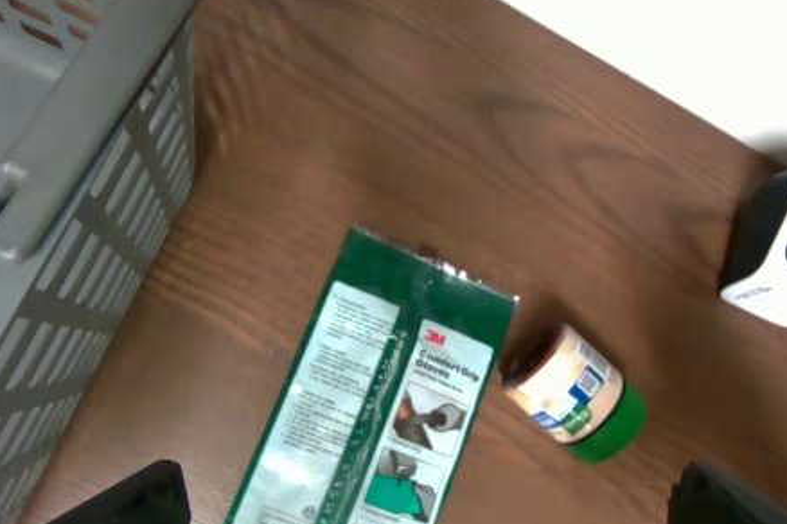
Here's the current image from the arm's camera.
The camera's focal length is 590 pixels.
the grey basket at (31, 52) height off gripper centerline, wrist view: Up 44 millimetres
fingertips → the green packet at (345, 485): 321 millimetres
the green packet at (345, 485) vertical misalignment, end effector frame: Down 222 millimetres
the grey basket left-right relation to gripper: Left
